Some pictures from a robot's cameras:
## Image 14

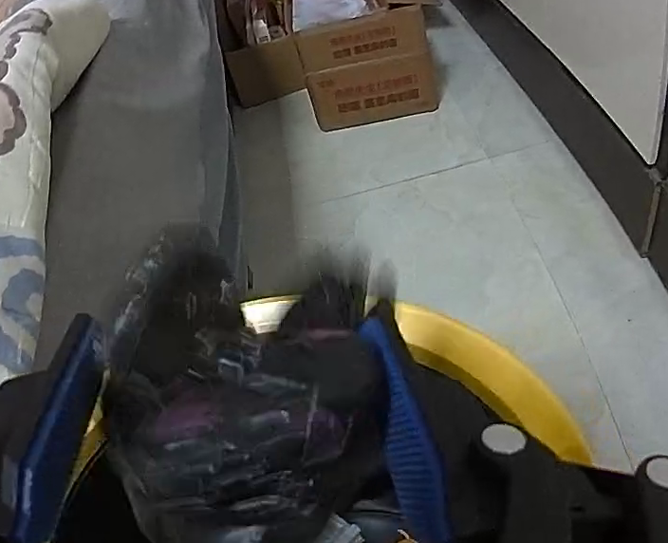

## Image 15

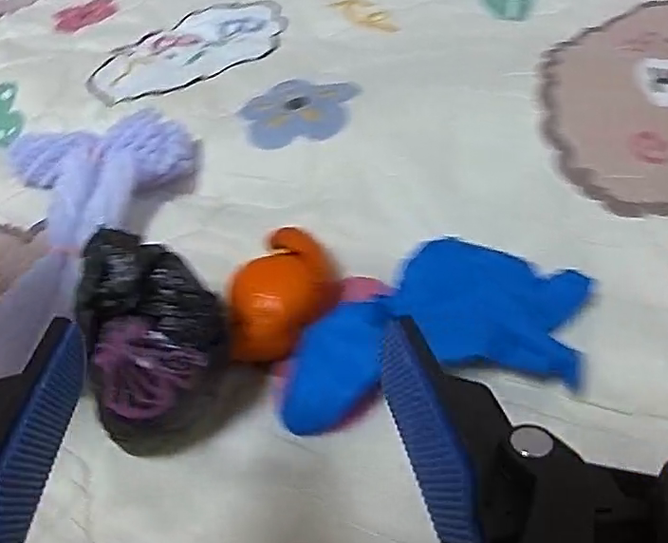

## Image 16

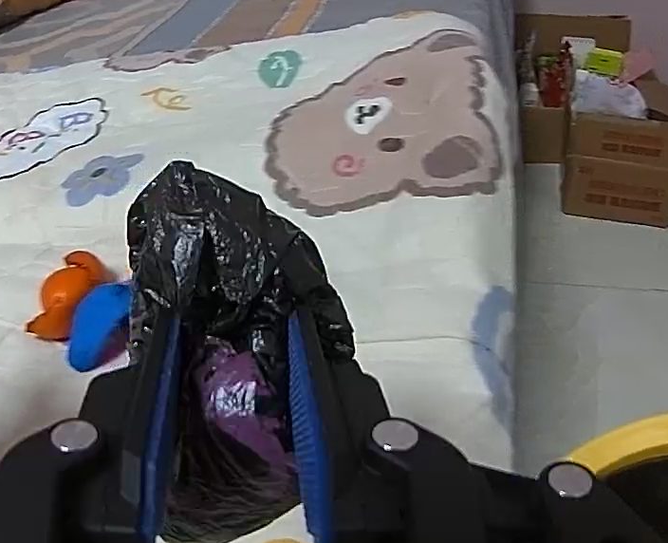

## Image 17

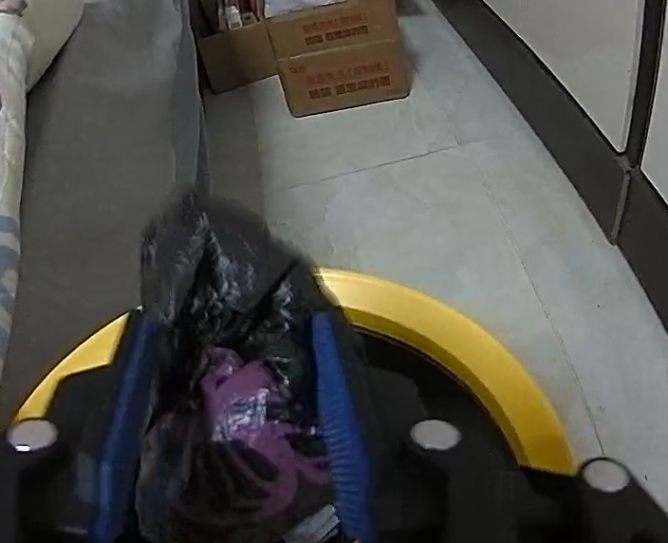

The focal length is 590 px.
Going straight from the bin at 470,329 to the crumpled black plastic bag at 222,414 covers 6.7in.
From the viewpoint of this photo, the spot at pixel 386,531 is 2.8in away.
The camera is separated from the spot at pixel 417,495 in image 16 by 2.9in.
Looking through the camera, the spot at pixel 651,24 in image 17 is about 23.5in away.
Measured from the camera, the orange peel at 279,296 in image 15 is 9.6in away.
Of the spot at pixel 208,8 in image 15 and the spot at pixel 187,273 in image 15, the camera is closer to the spot at pixel 187,273 in image 15.
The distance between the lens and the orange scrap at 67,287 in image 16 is 13.7in.
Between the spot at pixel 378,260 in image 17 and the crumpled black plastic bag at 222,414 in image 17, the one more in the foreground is the crumpled black plastic bag at 222,414 in image 17.
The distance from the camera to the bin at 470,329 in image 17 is 10.4in.
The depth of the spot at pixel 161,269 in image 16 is 4.8in.
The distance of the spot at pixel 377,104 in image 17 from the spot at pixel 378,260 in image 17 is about 17.8in.
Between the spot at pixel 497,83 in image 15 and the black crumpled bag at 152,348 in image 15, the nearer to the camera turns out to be the black crumpled bag at 152,348 in image 15.
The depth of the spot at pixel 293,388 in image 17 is 4.6in.
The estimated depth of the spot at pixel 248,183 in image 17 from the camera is 46.9in.
